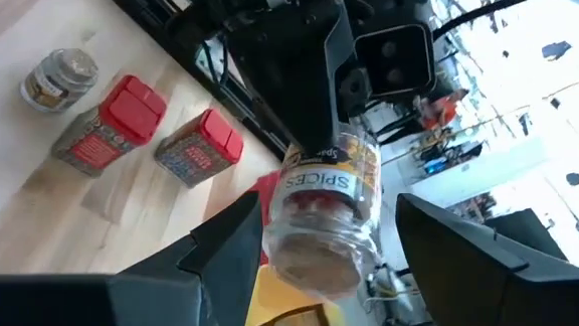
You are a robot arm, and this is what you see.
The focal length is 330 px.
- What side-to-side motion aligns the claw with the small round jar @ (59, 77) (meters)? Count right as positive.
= -0.229
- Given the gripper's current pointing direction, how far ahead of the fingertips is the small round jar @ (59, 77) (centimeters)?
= 19.5
